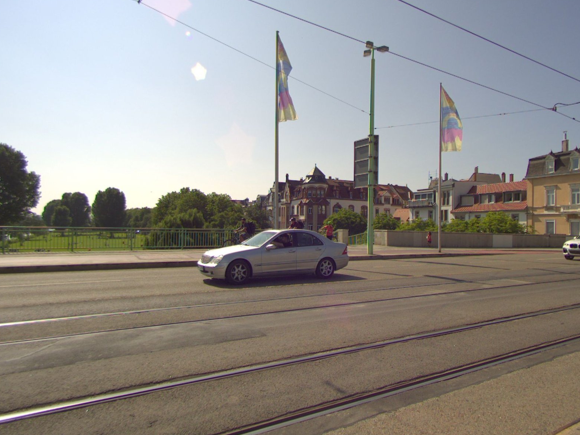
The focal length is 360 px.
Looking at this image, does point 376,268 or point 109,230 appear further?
point 109,230

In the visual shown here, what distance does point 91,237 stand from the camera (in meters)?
17.2

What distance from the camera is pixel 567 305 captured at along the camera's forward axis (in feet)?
22.1

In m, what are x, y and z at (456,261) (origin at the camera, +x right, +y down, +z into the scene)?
(7.22, 1.85, 15.63)

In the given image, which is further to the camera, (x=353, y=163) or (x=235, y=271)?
(x=353, y=163)

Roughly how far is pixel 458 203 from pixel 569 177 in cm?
1700

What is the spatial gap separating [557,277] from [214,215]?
200ft

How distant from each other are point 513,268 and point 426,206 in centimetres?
5369

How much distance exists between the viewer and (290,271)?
10.2m

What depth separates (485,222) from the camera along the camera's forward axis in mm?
38446

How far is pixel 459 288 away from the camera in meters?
8.21

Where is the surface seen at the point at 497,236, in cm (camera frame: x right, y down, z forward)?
(1772, 159, 3064)

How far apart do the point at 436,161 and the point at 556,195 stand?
103 ft

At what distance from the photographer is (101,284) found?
345 inches

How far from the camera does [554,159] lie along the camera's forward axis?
43.8 meters

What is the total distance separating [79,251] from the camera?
15.4 m

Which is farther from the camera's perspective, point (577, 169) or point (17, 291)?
point (577, 169)

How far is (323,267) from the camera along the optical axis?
1064cm

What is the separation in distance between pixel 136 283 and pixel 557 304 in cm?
901

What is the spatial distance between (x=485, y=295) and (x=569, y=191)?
153 ft

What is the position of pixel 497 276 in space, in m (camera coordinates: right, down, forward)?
(6.12, 1.67, 10.58)

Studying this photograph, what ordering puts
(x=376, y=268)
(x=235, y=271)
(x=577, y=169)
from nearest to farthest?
(x=235, y=271) < (x=376, y=268) < (x=577, y=169)

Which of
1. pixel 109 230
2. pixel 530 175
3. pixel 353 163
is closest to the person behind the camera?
pixel 109 230
